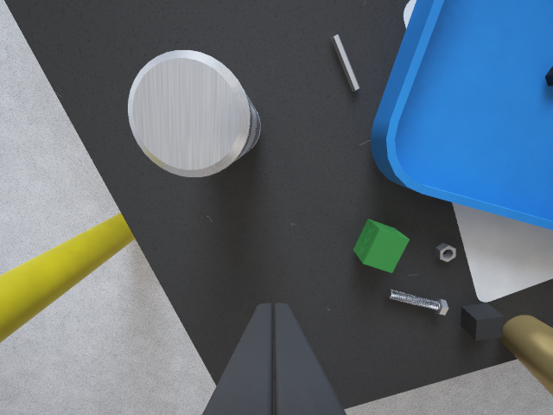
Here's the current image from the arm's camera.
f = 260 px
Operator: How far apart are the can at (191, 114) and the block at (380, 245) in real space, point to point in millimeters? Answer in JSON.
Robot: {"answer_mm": 200}
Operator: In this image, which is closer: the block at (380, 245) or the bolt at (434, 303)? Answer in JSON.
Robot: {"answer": "block"}
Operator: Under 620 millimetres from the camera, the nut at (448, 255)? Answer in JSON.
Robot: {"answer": true}
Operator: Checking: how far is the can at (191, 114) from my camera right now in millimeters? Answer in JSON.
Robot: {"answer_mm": 111}
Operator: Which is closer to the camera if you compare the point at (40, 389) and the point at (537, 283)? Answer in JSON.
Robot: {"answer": "point at (537, 283)"}
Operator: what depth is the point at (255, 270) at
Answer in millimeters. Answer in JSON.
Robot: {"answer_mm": 280}
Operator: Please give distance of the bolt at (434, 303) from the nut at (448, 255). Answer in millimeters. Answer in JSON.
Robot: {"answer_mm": 55}
